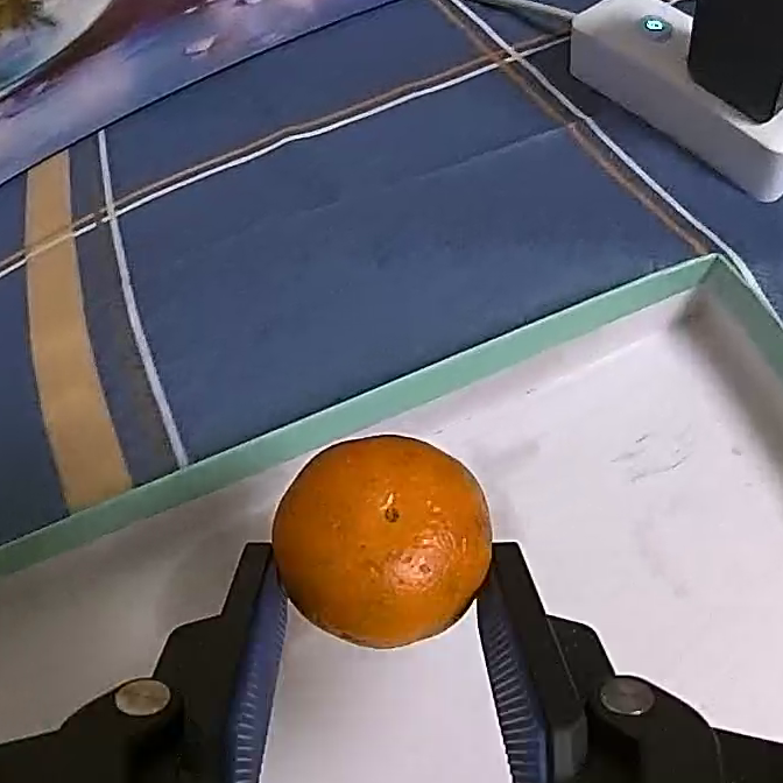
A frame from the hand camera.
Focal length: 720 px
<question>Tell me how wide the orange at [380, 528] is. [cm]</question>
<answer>3.4</answer>
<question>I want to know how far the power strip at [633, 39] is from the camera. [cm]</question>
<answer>26.0</answer>
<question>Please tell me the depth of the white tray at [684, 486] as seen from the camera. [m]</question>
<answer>0.195</answer>
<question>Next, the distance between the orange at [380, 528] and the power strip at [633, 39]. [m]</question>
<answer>0.251</answer>
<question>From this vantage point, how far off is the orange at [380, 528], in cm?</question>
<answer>10.4</answer>
